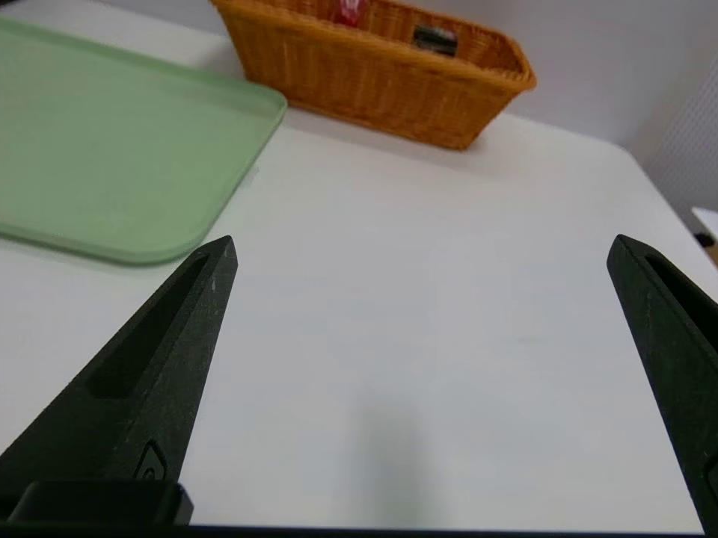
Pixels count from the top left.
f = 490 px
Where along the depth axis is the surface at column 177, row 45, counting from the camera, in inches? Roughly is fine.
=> 20 inches.
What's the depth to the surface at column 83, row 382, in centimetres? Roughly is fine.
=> Maybe 8 centimetres.
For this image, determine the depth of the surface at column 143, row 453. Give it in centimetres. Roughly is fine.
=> That's 8 centimetres.
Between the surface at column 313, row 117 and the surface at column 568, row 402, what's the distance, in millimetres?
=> approx 339 millimetres
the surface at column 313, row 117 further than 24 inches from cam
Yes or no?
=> No.
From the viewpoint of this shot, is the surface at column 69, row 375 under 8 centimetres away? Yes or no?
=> No.
